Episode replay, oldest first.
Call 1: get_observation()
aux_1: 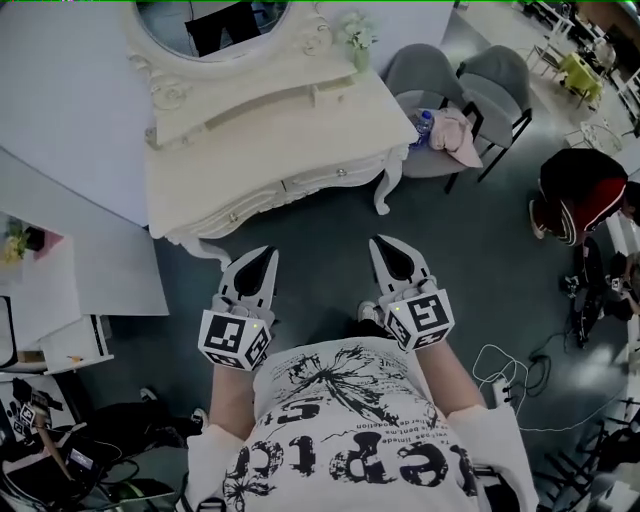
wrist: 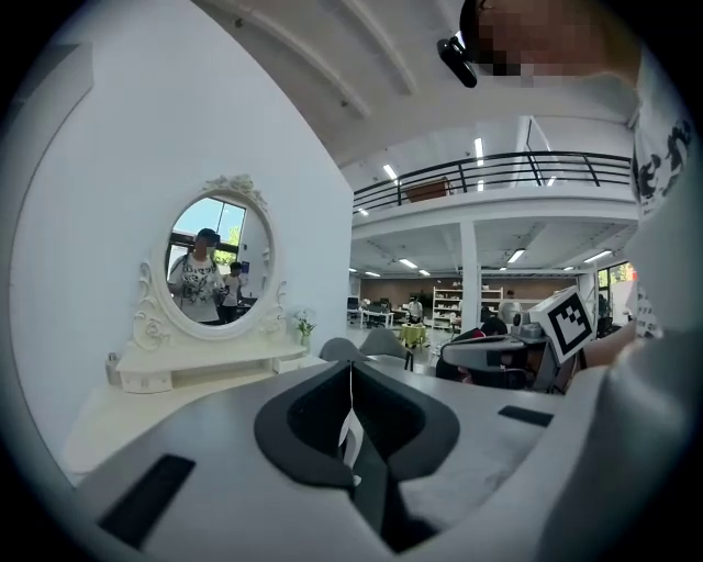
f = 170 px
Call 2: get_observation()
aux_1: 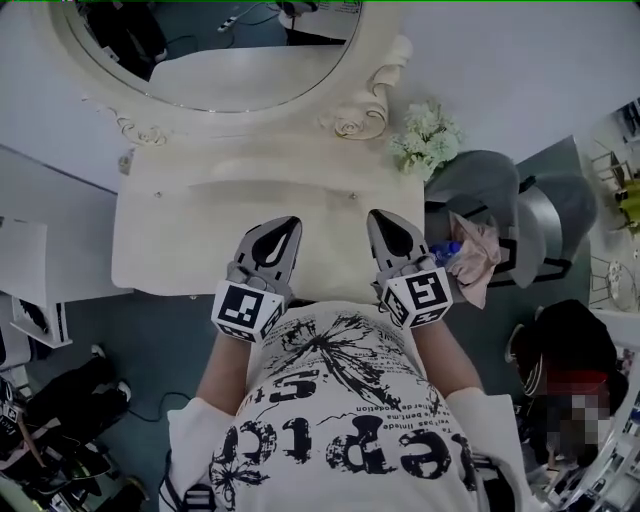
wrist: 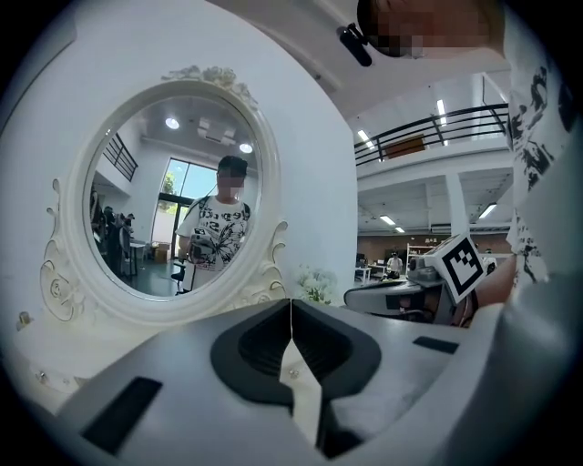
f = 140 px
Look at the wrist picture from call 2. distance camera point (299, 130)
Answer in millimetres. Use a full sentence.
Point (299, 130) sits 489 mm from the camera.
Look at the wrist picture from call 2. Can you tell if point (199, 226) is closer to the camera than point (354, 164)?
yes
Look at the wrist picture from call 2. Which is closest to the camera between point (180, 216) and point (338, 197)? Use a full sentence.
Out of point (180, 216) and point (338, 197), closest to the camera is point (180, 216).
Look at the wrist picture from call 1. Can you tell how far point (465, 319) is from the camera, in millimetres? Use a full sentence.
Measured from the camera, point (465, 319) is 2236 mm away.
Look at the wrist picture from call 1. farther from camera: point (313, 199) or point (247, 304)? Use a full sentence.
Between point (313, 199) and point (247, 304), the more distant from the lens is point (313, 199).
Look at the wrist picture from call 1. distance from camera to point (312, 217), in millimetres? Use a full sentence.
Seen from the camera, point (312, 217) lies at a depth of 1004 mm.
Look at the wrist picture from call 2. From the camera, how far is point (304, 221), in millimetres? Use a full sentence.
From where the picture was taken, point (304, 221) is about 490 mm away.
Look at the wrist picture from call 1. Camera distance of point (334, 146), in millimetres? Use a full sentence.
The range from the camera to point (334, 146) is 4127 mm.
